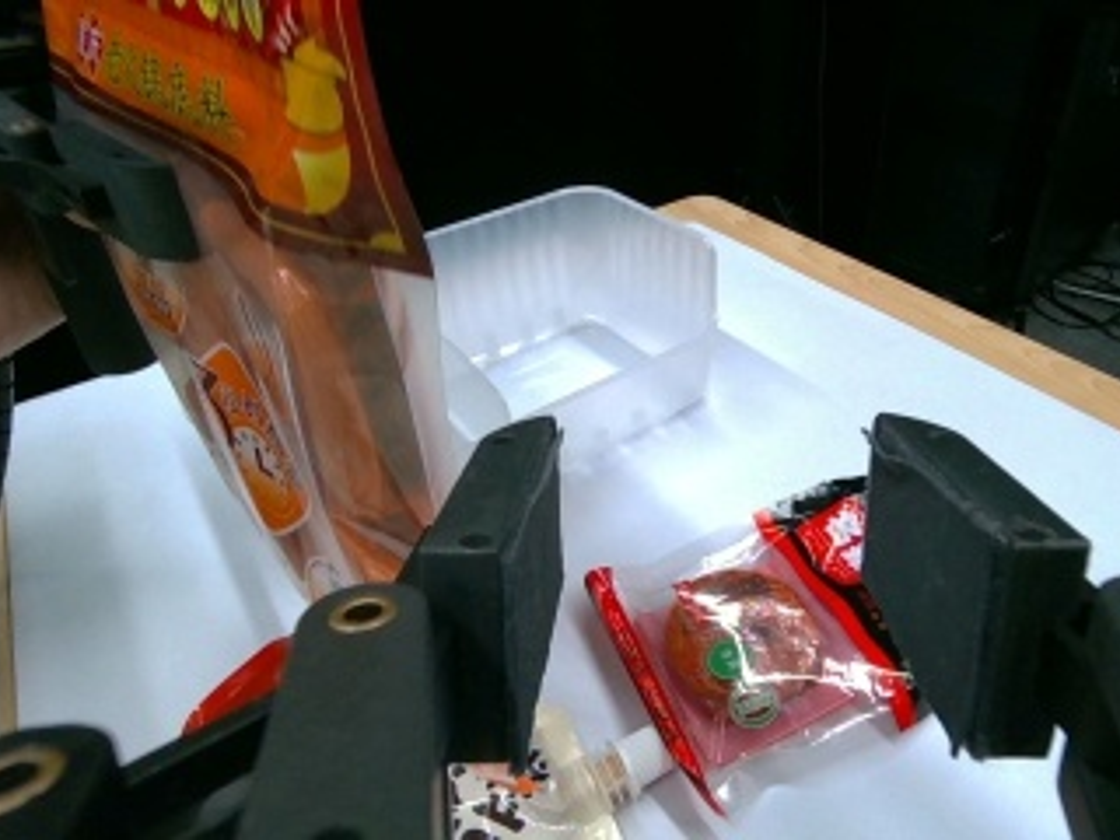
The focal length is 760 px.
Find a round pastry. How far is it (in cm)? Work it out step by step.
Pixel: (740, 624)
Opposite edges: (666, 649), (817, 649)
Apparent size = 817 - 666 = 151 px
Physical size ≈ 5.8 cm
Distance = focal length * physical size / apparent size = 760 * 5.8 / 151 = 29.2 cm
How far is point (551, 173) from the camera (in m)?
1.31
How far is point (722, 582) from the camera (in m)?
0.32
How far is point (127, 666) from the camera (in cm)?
32.3
